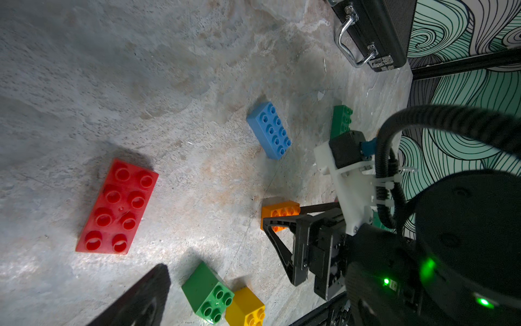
> In this image, how far are the gripper's fingertips from the black briefcase? Round it.
41 centimetres
> Looking at the image, how far left or right of the fingertips is the light blue brick? Round it.
1 centimetre right
> Tell me the along-axis distance from the gripper's tips to the light blue brick. Round it.
15 centimetres
> In the gripper's camera frame: up or down to point at the light blue brick?
Up
